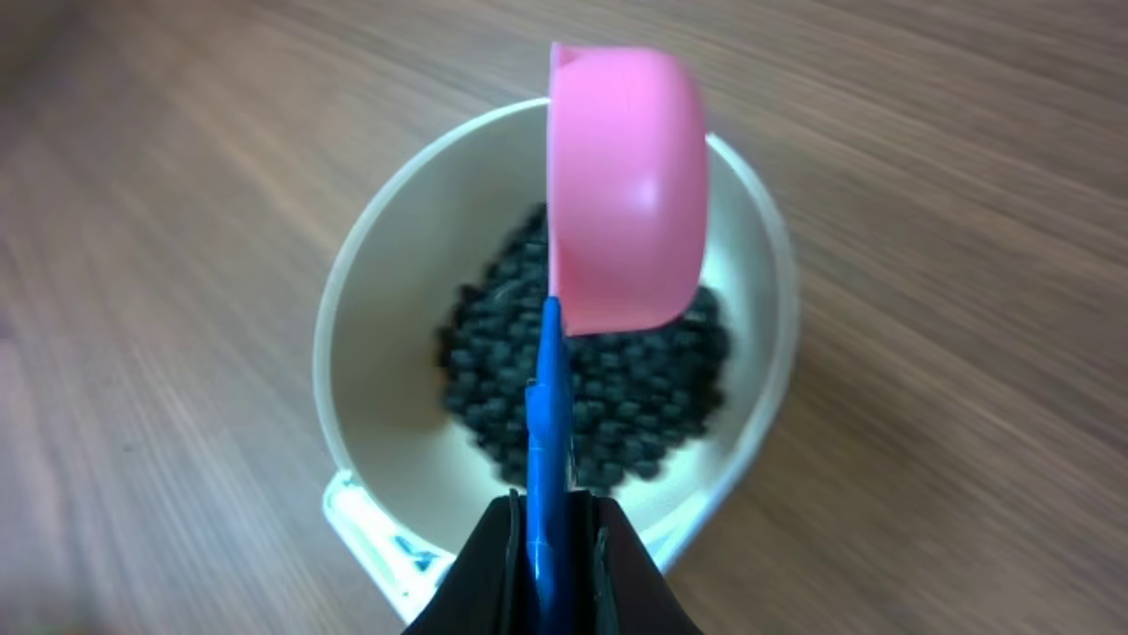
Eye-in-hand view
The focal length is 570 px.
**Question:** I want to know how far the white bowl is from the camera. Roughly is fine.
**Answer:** The white bowl sits about 249 millimeters away.

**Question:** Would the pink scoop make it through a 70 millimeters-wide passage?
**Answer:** Yes.

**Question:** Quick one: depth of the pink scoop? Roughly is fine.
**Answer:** It's about 119 millimeters away.

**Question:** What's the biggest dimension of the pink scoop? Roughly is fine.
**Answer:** I make the pink scoop about 65 millimeters.

